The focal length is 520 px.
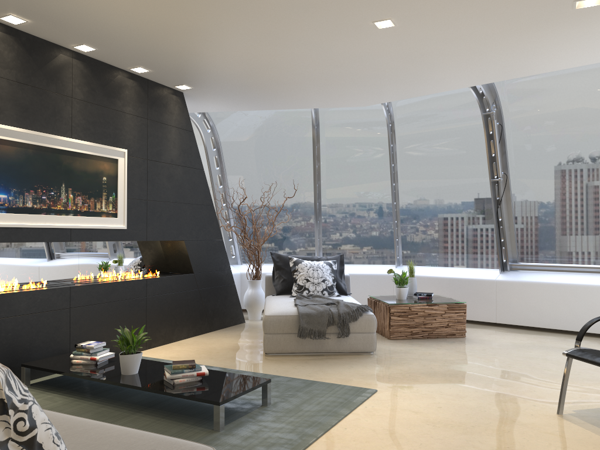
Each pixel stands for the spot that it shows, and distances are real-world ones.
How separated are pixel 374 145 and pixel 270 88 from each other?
8.28 ft

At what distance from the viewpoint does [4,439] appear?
142 centimetres

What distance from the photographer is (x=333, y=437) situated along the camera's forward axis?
3130 mm

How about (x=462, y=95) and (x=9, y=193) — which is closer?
(x=9, y=193)

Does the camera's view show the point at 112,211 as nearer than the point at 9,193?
No

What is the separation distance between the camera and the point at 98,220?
4.95 metres

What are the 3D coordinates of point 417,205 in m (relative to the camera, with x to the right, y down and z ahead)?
(1.80, -0.30, 7.95)

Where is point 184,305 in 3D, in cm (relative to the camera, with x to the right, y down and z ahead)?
(-136, 94, 609)

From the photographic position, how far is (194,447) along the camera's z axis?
1929mm

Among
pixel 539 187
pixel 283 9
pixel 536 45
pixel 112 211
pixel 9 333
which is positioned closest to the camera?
pixel 283 9

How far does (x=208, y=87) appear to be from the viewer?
589 centimetres

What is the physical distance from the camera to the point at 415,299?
254 inches

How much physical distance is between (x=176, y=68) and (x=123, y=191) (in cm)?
135

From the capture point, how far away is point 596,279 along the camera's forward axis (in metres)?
6.32

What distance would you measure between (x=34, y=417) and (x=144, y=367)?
2.63m

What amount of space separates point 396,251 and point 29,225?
5.41 metres

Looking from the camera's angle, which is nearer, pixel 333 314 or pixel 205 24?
pixel 205 24

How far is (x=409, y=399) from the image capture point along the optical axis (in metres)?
3.85

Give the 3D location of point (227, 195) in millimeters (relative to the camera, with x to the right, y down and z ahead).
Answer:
(-1185, -481, 8443)

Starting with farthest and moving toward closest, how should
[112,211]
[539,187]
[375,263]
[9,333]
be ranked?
[375,263] → [539,187] → [112,211] → [9,333]

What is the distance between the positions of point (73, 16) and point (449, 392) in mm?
4104

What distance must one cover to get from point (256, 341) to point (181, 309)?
950 millimetres

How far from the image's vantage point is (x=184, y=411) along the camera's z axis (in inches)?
140
